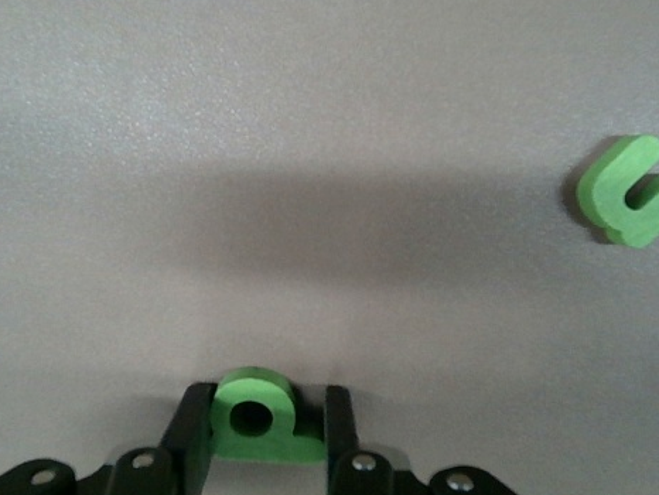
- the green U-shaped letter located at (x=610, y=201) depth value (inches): 5.7
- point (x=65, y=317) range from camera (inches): 5.9
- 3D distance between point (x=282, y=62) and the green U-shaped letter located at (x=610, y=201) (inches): 3.7
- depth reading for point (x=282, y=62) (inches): 5.7
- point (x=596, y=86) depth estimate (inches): 5.9
